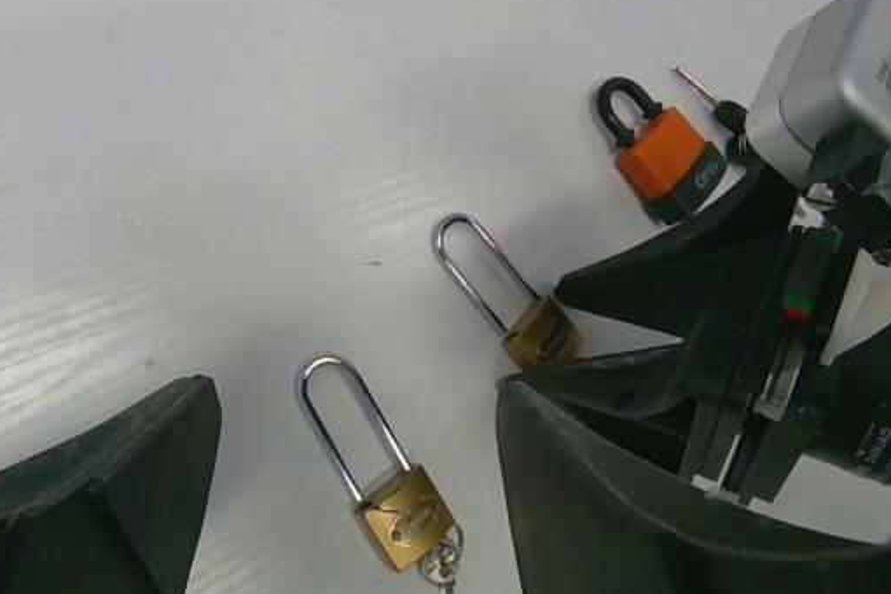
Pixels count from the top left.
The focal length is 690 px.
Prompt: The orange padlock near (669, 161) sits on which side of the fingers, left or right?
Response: Right.

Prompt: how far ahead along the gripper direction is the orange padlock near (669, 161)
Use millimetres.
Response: ~178 millimetres.

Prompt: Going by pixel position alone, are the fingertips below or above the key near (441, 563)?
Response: Above.

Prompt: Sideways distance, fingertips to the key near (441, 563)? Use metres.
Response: 0.029 metres to the right.

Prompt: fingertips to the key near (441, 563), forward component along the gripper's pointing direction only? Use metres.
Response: ~0.007 metres.

